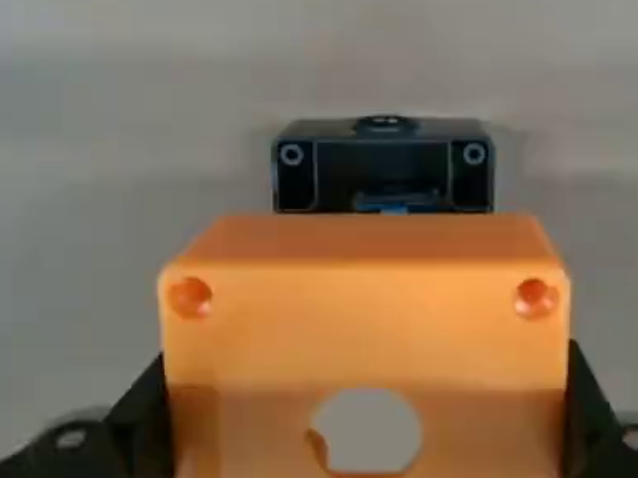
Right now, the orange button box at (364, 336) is 1.6 inches from the gripper tips.
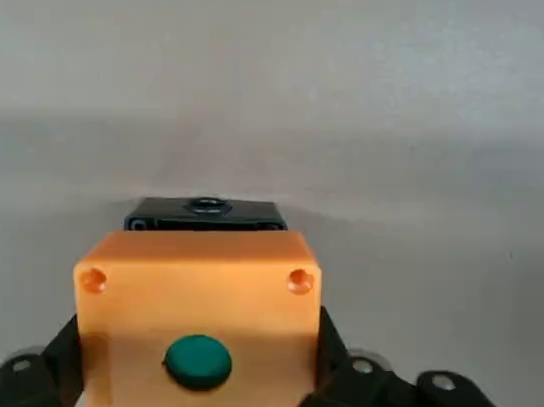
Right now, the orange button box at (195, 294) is 1.7 inches from the gripper tips.
